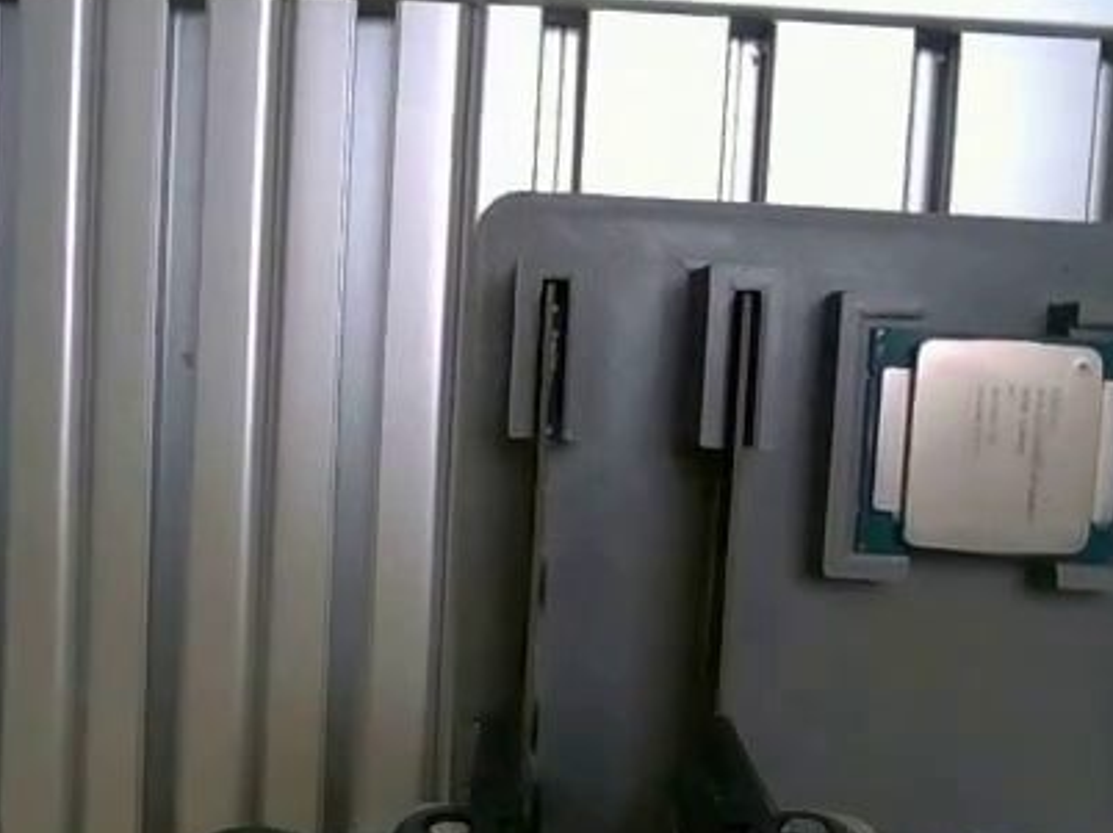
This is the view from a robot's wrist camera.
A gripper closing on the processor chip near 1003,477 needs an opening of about four centimetres.
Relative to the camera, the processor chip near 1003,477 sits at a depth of twenty-two centimetres.
